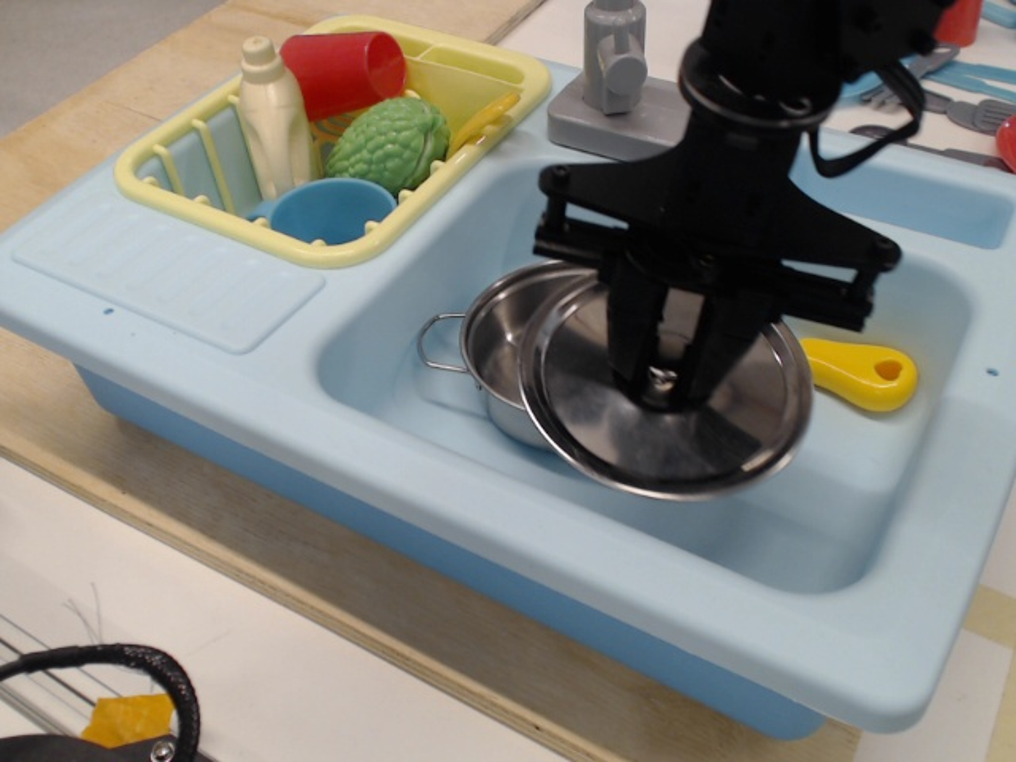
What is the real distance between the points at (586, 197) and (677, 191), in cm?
2.7
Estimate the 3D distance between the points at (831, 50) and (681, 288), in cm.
9.2
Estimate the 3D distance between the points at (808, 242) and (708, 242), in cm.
2.8
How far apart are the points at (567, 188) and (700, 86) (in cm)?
5.4
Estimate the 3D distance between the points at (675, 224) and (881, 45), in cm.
7.0
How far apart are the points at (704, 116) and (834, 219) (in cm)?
6.4
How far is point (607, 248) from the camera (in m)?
0.287
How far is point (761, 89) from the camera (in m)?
0.224
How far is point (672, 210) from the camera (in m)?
0.263
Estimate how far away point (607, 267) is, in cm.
29.3
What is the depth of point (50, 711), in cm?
27.0
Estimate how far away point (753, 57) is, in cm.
22.3
